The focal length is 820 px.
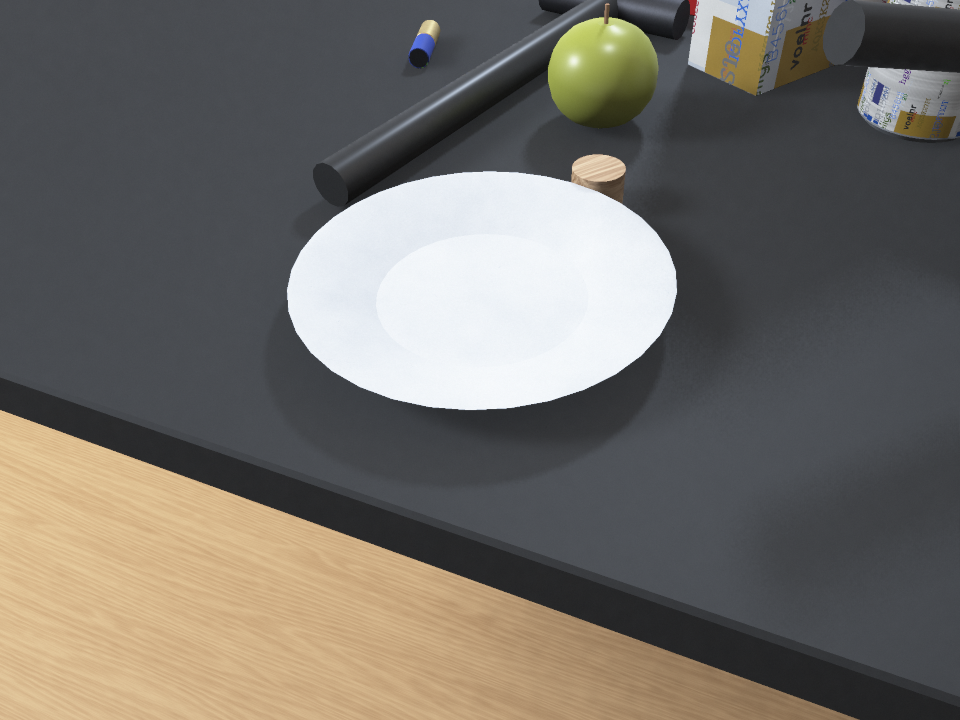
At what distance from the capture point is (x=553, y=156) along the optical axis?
467 mm

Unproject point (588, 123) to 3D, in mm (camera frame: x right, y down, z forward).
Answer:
(62, -136, 473)

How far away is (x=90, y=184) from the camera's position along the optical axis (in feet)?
1.515

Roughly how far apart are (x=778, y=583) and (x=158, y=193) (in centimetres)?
37.0

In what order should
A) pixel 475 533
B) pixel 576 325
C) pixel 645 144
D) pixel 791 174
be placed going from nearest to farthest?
pixel 475 533 < pixel 576 325 < pixel 791 174 < pixel 645 144

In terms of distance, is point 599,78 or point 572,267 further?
point 599,78

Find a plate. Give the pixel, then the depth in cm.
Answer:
[482, 290], 37.3 cm

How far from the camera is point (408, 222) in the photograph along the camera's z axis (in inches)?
15.89

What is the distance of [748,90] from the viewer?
20.27 inches

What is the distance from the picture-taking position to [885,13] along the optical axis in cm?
28.8

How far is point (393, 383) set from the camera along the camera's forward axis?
12.37 inches

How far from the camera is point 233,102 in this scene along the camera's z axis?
532mm

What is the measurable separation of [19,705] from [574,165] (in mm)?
978

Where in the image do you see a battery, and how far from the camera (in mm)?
(424, 44), 556 mm

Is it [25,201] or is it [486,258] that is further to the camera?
[25,201]

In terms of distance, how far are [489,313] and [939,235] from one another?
0.740 feet

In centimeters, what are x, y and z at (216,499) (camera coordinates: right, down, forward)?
(-38.7, 20.5, 120.8)

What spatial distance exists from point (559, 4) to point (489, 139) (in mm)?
189

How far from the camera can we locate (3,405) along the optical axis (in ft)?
1.206
